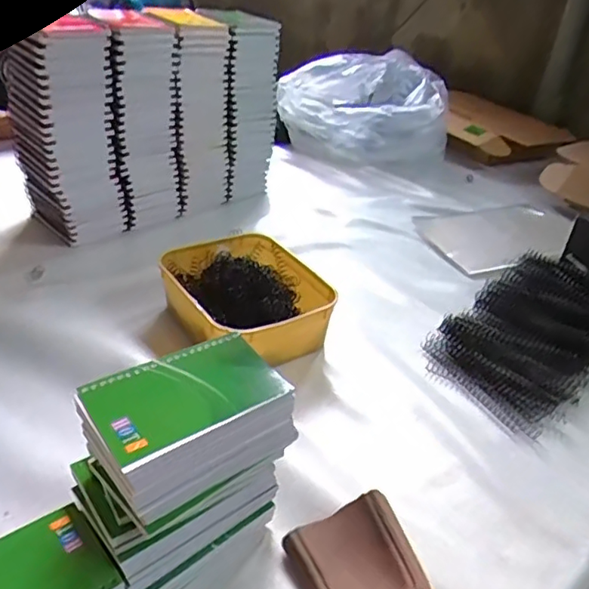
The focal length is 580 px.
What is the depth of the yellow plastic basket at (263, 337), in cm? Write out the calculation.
Opposite edges: (166, 299), (337, 299)
Physical size ≈ 20.4 cm
Apparent size = 337 − 166 = 171 px
Distance from the camera = focal length × physical size ÷ apparent size = 580 × 20.4 ÷ 171 = 69.2 cm
